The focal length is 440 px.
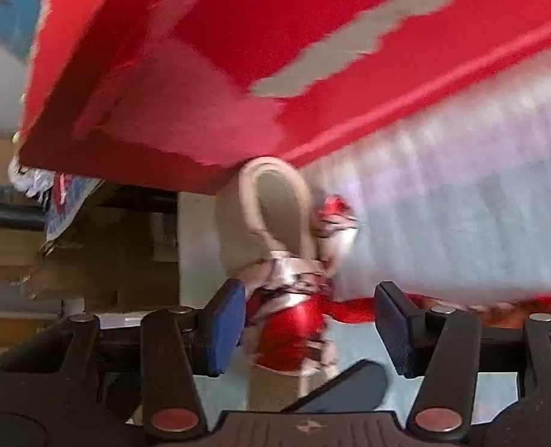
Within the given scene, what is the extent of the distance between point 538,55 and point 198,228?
0.220 metres

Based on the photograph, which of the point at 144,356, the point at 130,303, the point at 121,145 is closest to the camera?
the point at 144,356

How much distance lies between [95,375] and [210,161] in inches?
4.95

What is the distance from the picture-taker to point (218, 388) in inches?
10.04

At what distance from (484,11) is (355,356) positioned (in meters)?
0.138

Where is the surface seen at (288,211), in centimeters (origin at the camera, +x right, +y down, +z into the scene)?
(0.5, -0.5, 19.1)

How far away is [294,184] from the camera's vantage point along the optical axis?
0.196 meters

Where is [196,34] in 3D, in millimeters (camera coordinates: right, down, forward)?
(-21, -47, 106)

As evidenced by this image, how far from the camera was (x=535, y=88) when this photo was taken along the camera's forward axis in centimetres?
12.7

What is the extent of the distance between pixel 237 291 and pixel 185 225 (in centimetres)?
18.8

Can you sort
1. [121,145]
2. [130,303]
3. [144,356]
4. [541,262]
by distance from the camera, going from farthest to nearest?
[130,303], [121,145], [541,262], [144,356]

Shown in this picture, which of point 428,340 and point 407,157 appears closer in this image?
point 428,340

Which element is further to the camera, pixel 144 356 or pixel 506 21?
pixel 506 21

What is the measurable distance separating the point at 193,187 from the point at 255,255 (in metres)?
0.057

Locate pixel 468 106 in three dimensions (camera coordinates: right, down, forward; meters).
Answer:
(0.069, -0.042, 0.147)

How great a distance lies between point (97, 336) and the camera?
0.083 metres

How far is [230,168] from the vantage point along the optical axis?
0.652 feet

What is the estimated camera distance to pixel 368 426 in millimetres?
55

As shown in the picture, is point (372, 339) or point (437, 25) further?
point (372, 339)

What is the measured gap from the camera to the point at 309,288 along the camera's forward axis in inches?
6.75

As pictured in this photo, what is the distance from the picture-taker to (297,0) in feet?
0.321

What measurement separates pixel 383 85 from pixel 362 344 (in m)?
0.102

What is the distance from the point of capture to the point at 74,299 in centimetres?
112.3
